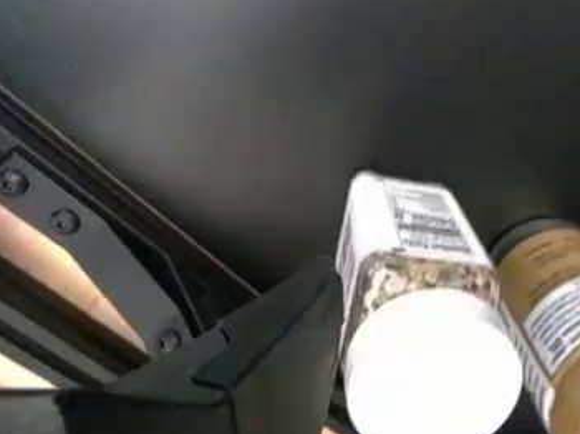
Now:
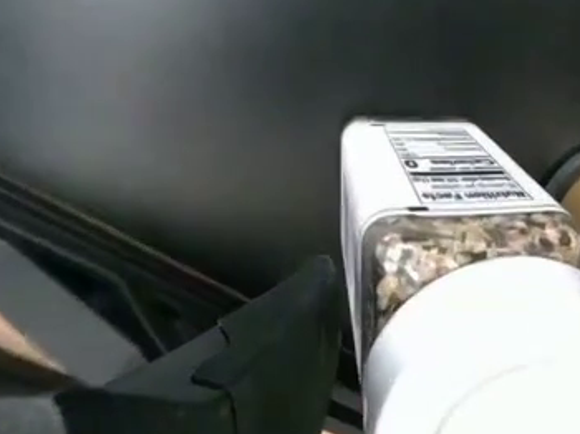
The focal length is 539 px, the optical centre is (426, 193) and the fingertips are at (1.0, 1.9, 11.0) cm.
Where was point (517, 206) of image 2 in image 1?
[462, 258]
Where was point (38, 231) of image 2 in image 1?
[118, 211]
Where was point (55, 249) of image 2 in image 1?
[129, 227]
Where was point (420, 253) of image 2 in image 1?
[396, 278]
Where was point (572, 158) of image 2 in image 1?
[520, 226]
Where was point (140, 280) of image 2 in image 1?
[183, 263]
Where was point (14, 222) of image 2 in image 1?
[104, 203]
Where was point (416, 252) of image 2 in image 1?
[393, 276]
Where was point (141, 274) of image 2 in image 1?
[185, 258]
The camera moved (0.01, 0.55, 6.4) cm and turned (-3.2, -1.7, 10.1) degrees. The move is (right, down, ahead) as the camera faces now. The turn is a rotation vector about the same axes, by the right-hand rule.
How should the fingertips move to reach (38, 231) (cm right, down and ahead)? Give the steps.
In image 1: (118, 211)
Lens distortion: small
Without the rotation = (118, 211) rotated by (3.2, 1.7, -10.1) degrees = (145, 232)
Disparity in x = 145 - 38 = 107 px
Pixels from centre = 145 - 426 = -281 px
Depth = (focal length · move right - pixels from centre · move ahead) / disparity = (539 · 0.01 - (-281) · 6.4) / 107 = (5.39 - (-1798.4)) / 107 = 1803.79 / 107 = 16.9 cm
Right of the camera = (x - centre x) · depth / focal length = (38 - 426) · 16.9 / 539 = -12.2 cm
Down from the camera = (y - centre y) · depth / focal length = (231 - 193) · 16.9 / 539 = 1.2 cm
Offset = (right, down, depth) - fingertips = (-12.2, 1.2, 16.9) - (1.0, 1.9, 11.0) = (-13.2, -0.7, 5.9) cm
Between the fingers? no
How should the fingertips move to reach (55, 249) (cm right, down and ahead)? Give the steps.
In image 1: (129, 227)
Lens distortion: small
Without the rotation = (129, 227) rotated by (3.2, 1.7, -10.1) degrees = (158, 246)
Disparity in x = 158 - 55 = 103 px
Pixels from centre = 158 - 426 = -268 px
Depth = (focal length · move right - pixels from centre · move ahead) / disparity = (539 · 0.01 - (-268) · 6.4) / 103 = (5.39 - (-1715.2)) / 103 = 1720.59 / 103 = 16.7 cm
Right of the camera = (x - centre x) · depth / focal length = (55 - 426) · 16.7 / 539 = -11.5 cm
Down from the camera = (y - centre y) · depth / focal length = (249 - 193) · 16.7 / 539 = 1.7 cm
Offset = (right, down, depth) - fingertips = (-11.5, 1.7, 16.7) - (1.0, 1.9, 11.0) = (-12.5, -0.2, 5.7) cm
Between the fingers? no
